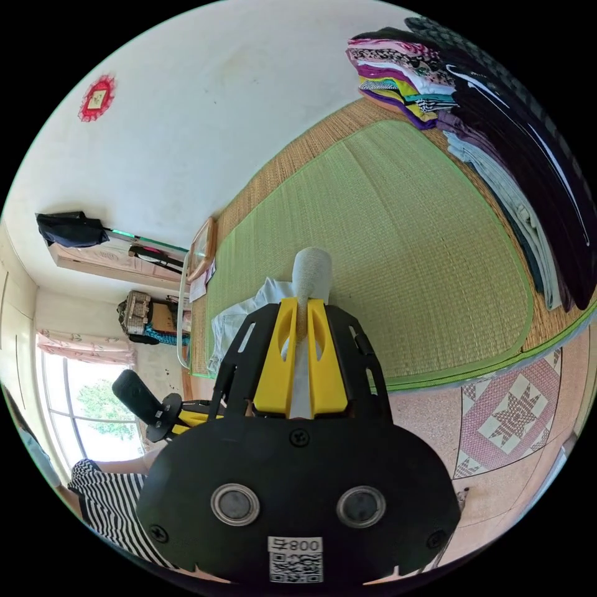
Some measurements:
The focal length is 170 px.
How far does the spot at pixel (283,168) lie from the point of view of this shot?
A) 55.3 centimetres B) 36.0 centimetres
A
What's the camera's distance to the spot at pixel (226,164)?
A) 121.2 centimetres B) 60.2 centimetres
B
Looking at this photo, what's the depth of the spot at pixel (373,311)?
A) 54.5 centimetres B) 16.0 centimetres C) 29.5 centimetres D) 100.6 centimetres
C
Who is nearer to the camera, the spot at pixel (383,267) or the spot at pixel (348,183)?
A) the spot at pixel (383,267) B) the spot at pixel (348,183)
A
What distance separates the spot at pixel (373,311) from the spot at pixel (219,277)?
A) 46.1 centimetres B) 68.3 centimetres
B
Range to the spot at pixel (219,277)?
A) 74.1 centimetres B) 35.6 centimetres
A
